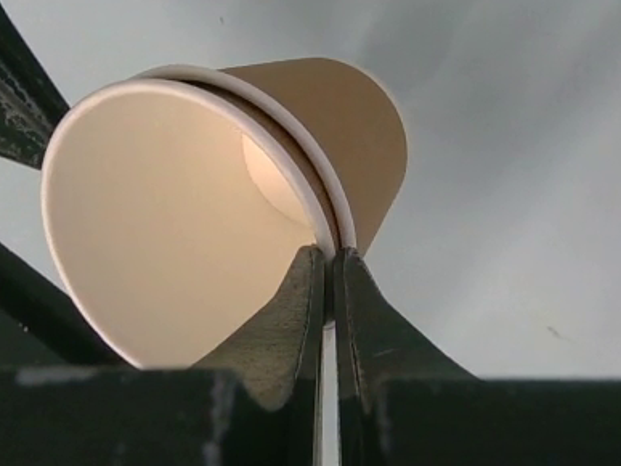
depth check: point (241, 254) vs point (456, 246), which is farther Point (456, 246)
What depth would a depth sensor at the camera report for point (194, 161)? ~20.3 cm
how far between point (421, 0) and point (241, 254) ~15.7 cm
